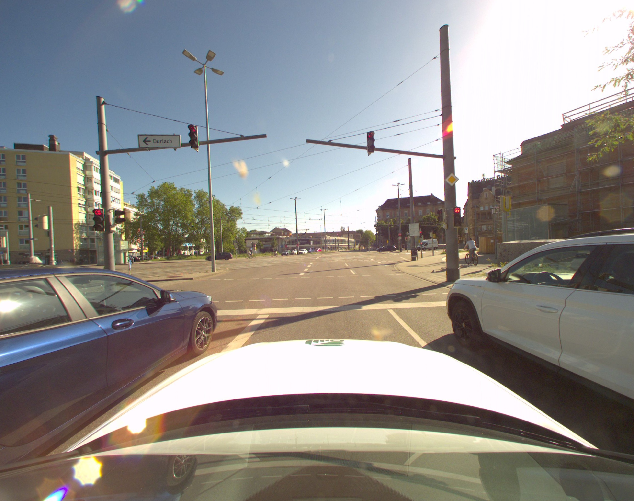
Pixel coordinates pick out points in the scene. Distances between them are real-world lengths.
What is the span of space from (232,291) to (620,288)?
920 cm

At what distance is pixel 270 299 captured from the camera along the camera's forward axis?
291 inches

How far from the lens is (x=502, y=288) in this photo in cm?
286

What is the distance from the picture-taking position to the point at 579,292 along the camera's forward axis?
204cm

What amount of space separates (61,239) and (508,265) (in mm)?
71128

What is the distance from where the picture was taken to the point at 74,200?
162 ft

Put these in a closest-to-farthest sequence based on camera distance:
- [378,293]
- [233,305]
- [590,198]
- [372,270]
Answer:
[233,305]
[378,293]
[372,270]
[590,198]

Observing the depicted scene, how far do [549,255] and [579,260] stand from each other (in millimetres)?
553

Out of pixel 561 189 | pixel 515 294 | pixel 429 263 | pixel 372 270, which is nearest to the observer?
pixel 515 294

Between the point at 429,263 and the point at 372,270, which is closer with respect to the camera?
the point at 372,270

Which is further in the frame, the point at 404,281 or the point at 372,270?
the point at 372,270

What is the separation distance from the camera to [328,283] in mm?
10706

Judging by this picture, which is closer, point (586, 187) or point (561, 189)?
point (586, 187)

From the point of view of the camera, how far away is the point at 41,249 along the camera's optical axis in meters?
47.2

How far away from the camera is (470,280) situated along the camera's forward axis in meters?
3.55

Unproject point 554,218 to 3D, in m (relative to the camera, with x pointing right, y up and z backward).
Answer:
(18.87, 2.47, -19.19)

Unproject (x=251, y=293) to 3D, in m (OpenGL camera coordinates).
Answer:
(-2.47, -1.57, -8.40)

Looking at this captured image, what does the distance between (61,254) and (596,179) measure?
3285 inches

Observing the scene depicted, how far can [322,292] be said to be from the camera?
8.41 metres

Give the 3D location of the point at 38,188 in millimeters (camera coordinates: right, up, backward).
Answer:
(-56143, 11789, -47112)

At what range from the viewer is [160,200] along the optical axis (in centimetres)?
6000

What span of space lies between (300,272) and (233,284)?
6039 millimetres

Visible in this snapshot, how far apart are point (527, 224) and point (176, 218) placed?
2619 inches
